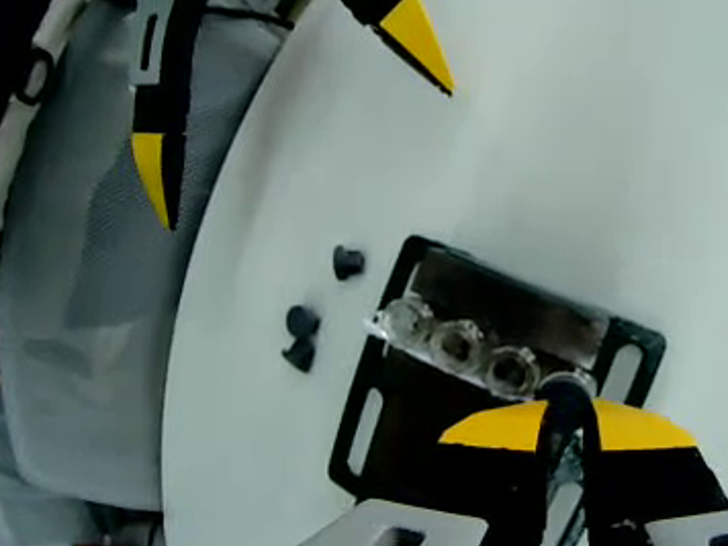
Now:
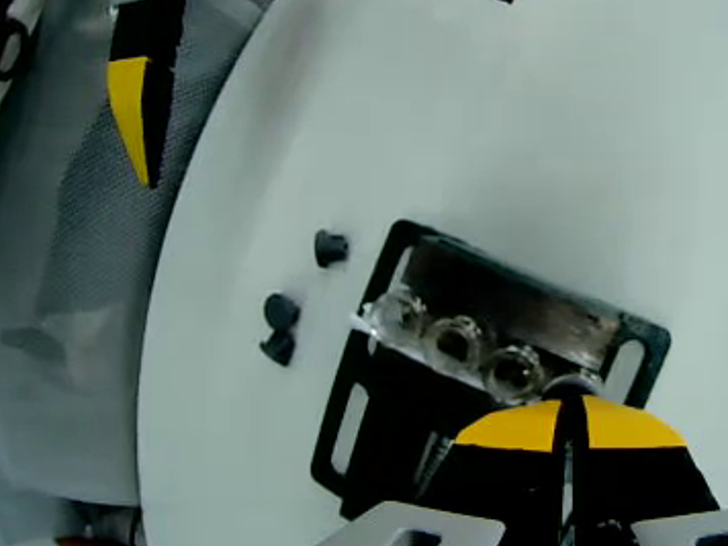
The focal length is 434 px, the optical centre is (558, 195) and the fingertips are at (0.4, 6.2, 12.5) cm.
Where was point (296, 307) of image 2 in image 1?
[316, 317]
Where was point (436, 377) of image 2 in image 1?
[442, 376]
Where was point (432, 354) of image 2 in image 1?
[437, 355]
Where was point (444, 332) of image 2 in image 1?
[449, 334]
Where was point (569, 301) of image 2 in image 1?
[564, 306]
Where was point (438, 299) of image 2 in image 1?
[445, 306]
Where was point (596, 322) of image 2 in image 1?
[588, 324]
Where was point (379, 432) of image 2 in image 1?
[392, 433]
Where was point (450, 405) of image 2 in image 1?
[460, 406]
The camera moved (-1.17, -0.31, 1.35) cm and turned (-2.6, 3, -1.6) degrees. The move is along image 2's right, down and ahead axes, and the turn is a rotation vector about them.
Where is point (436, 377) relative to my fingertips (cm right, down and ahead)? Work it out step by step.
In image 1: (442, 376)
Lens distortion: significant, but it mostly cancels in the depth
Corrected for the turn = (442, 376) rotated by (2.6, -3, 1.6) degrees = (415, 352)
Parallax in y = 352 − 377 = -25 px
Pixels from centre = 352 − 195 = 157 px
Depth = (focal length × move down − pixels from centre × move ahead) ÷ parallax = (434 × (-0.31) − 157 × 1.35) ÷ (-25) = (-134.54 − 211.95) ÷ (-25) = -346.49 ÷ (-25) = 13.9 cm
Right of the camera ≈ -4.3 cm
Down from the camera ≈ 6.4 cm
From the fingertips = (right, down, depth) − fingertips = (-4.3, 6.4, 13.9) − (0.4, 6.2, 12.5) = (-4.7, 0.2, 1.4) cm
If I closed now, would that point be between the fingertips? maybe
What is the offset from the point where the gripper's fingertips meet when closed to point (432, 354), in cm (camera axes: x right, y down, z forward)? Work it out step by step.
In image 1: (437, 355)
Lens distortion: significant, but it mostly cancels in the depth
Corrected for the turn = (437, 355) rotated by (2.6, -3, 1.6) degrees = (410, 332)
Parallax in x = 410 − 432 = -22 px
Pixels from centre = 410 − 558 = -148 px
Depth = (focal length × move right − pixels from centre × move ahead) ÷ parallax = (434 × (-1.17) − (-148) × 1.35) ÷ (-22) = (-507.78 − (-199.8)) ÷ (-22) = -307.98 ÷ (-22) = 14.0 cm
Right of the camera ≈ -4.4 cm
Down from the camera ≈ 5.6 cm
From the fingertips = (right, down, depth) − fingertips = (-4.4, 5.6, 14.0) − (0.4, 6.2, 12.5) = (-4.8, -0.6, 1.5) cm
If I closed now, would that point be between the fingertips? maybe
